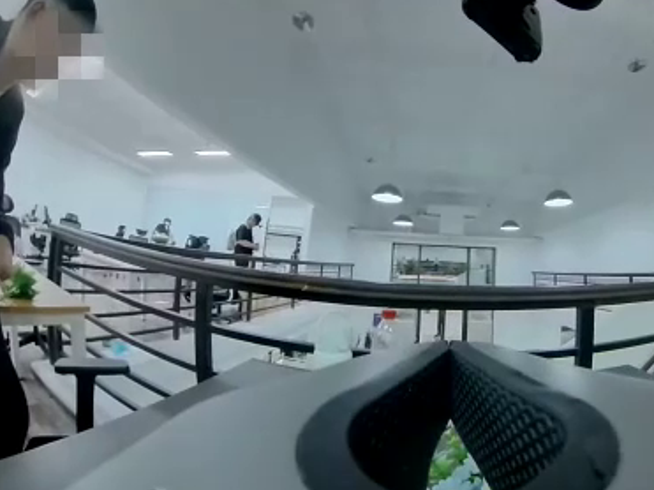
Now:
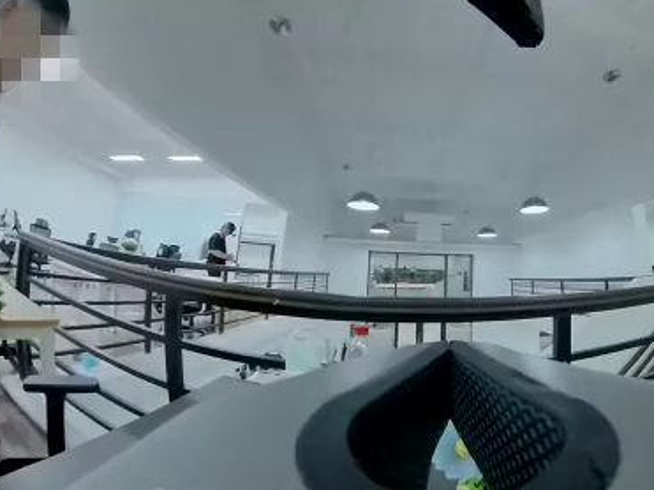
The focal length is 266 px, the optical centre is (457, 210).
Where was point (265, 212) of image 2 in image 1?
[291, 204]
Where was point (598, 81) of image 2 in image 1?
[622, 73]
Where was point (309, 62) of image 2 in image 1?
[331, 57]
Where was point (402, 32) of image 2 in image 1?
[423, 25]
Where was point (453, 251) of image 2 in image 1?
[476, 243]
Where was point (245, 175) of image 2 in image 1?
[272, 169]
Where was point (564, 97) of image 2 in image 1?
[588, 88]
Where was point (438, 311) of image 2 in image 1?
[459, 298]
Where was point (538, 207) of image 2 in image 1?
[562, 200]
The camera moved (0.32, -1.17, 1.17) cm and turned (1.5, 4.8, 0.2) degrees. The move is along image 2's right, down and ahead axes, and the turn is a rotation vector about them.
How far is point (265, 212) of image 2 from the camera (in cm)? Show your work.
Same point in image 1: (291, 204)
Lens distortion: too large to triangulate
Depth ≈ 498.9 cm
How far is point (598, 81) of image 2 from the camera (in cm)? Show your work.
Same point in image 1: (622, 73)
Lens distortion: too large to triangulate
Depth ≈ 318.4 cm
